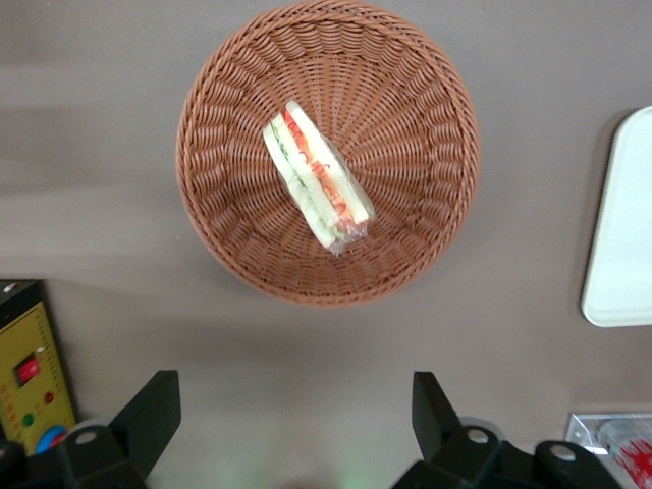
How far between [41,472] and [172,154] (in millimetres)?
381

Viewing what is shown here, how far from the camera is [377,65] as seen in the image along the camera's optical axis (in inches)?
15.45

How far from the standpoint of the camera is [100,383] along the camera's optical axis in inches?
20.96

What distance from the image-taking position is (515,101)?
41.7 cm

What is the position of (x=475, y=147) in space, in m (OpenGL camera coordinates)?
(0.139, 0.097, -0.373)

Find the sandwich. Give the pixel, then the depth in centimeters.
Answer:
[317, 179], 34.1 centimeters

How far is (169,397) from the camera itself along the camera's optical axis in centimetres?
14.0

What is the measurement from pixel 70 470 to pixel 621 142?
532 mm

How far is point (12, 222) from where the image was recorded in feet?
1.484

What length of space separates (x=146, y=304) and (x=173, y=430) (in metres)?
0.392

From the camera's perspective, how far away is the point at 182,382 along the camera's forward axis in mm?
535

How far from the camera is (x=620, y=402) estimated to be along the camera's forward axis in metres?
0.559

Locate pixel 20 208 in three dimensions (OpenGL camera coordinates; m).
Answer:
(-0.350, 0.047, -0.447)

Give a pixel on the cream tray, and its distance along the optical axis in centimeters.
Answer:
[623,234], 47.0 centimeters

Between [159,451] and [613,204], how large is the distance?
0.520m

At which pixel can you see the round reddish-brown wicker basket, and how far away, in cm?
(234, 245), 42.6 cm

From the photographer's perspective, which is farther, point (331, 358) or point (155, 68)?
point (331, 358)

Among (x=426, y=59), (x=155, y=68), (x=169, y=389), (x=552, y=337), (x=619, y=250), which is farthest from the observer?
(x=552, y=337)

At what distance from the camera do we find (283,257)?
0.454m

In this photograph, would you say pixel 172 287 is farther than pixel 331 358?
No
